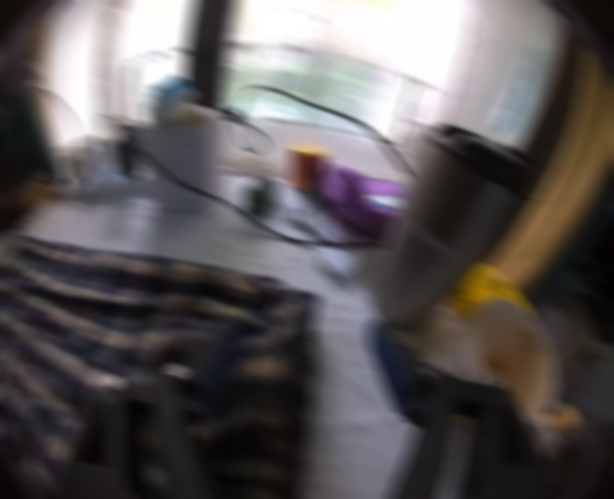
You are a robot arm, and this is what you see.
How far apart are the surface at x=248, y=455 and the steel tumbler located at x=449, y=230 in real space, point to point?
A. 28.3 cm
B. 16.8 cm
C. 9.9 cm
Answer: B.
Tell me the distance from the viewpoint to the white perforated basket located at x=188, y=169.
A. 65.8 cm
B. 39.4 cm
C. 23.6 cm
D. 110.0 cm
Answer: C.
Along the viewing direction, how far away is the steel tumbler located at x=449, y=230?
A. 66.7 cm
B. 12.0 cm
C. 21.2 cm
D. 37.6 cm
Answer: B.
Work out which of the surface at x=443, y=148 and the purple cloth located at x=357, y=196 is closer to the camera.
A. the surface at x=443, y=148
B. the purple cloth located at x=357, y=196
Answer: A.
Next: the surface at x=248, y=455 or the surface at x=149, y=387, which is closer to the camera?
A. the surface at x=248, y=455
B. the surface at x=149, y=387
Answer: B.
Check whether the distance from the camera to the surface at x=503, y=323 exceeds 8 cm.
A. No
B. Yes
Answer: B.
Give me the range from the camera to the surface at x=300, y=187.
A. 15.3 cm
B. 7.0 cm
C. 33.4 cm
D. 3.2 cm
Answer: C.
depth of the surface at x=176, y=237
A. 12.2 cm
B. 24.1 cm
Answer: B.
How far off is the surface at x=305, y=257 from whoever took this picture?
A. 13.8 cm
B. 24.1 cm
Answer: B.
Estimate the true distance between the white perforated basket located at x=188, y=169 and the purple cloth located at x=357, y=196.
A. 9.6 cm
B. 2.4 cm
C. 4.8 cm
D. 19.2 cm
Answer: D.
